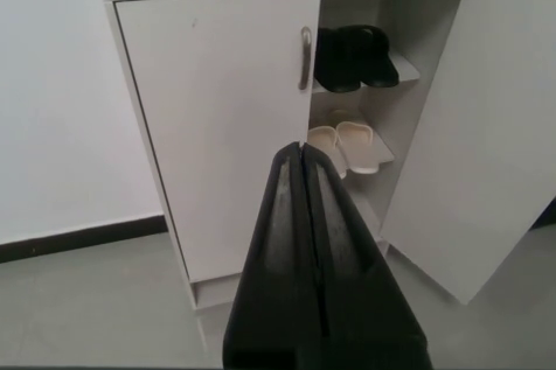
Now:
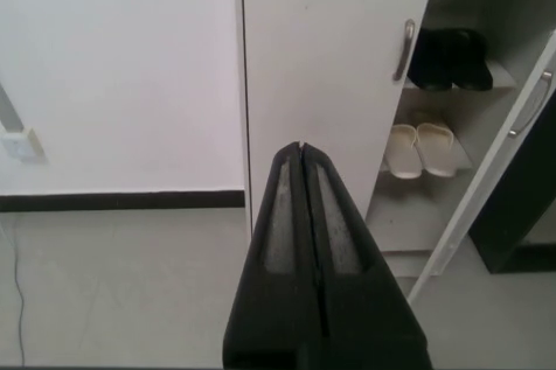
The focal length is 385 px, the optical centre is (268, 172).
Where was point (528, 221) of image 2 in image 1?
hidden
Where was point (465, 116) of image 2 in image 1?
[379, 111]
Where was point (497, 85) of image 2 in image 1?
[403, 80]
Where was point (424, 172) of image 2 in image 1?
[349, 171]
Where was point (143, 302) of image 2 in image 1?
[76, 356]
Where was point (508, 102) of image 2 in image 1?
[420, 93]
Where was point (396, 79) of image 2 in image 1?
[302, 88]
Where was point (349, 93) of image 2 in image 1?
[257, 108]
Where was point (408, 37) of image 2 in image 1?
[306, 44]
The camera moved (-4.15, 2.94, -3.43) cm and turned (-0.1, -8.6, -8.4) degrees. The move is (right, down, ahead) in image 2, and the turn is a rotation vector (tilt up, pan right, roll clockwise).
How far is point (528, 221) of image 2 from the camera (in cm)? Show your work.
Same point in image 1: hidden, so can't triangulate
Depth ≈ 82.0 cm
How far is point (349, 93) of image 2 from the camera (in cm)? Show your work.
Same point in image 1: (257, 108)
Lens distortion: small
Without the rotation = (257, 108) rotated by (0.1, 8.6, 8.4) degrees = (324, 110)
Shift in x = 324 − 349 = -25 px
Pixels from centre = 324 − 268 = 56 px
Depth = (focal length × move right − pixels from centre × move ahead) ÷ shift = (385 × (-4.15) − 56 × (-3.43)) ÷ (-25) = (-1597.75 − (-192.08)) ÷ (-25) = -1405.67 ÷ (-25) = 56.2 cm
